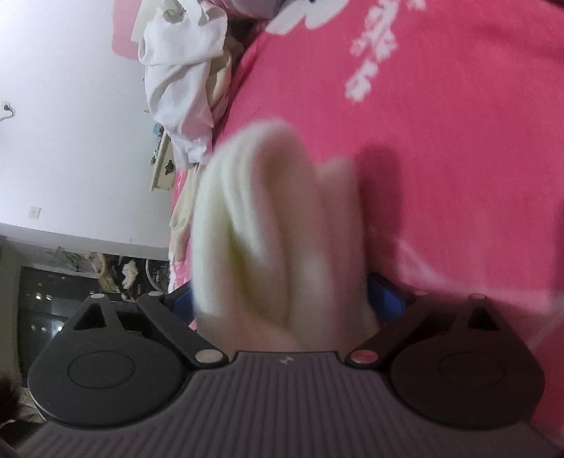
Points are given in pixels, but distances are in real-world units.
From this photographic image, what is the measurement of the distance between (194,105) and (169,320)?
0.432 meters

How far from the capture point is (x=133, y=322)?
0.076m

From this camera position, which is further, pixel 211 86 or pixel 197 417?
pixel 211 86

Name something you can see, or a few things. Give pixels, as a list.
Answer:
- pink sheet (440, 123)

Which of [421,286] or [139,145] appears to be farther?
[139,145]

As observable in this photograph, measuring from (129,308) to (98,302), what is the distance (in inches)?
0.51

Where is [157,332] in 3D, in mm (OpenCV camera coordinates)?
(-40, 31, 68)

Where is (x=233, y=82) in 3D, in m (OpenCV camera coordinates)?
(-0.095, -0.261, 0.402)

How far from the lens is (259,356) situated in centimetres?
6.0

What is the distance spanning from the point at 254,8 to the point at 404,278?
0.376 metres

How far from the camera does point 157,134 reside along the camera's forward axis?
1.413 m

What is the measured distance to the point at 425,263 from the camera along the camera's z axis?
0.370ft

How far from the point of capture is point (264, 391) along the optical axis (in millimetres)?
48

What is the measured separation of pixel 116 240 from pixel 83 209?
1.111 ft

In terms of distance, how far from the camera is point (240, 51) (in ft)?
1.262

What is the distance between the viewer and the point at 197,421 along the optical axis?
0.038 m

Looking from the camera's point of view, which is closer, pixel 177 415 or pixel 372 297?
pixel 177 415

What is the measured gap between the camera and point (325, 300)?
11.6 cm
